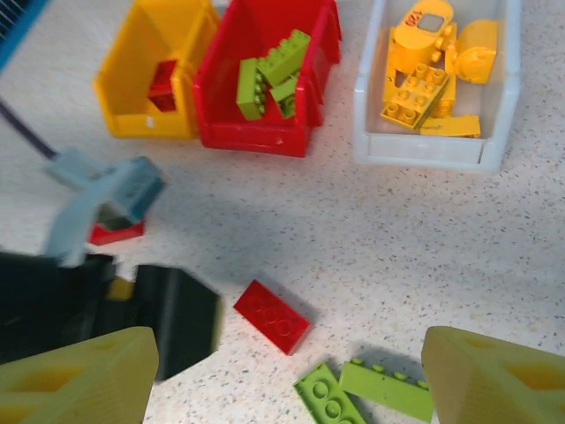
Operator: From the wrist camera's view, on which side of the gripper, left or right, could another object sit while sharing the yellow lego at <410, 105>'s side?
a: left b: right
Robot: b
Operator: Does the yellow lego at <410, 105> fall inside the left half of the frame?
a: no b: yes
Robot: a
